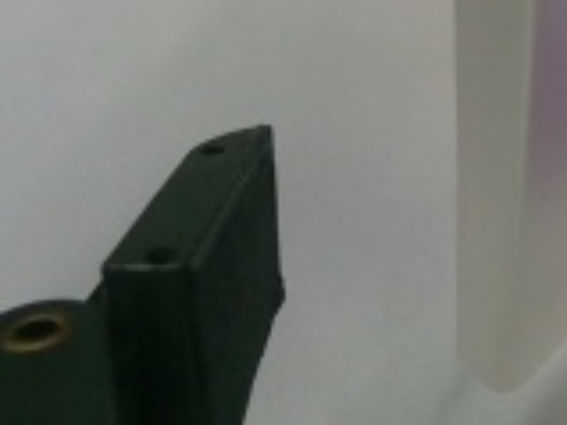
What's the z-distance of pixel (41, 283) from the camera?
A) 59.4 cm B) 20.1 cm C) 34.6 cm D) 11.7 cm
B
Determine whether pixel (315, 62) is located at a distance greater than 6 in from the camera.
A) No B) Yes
B
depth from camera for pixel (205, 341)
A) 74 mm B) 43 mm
A
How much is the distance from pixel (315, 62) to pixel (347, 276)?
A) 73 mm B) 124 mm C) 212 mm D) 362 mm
A
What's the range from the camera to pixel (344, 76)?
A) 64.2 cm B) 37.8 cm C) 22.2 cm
C
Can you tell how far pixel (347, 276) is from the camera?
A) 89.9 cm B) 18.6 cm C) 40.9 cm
B
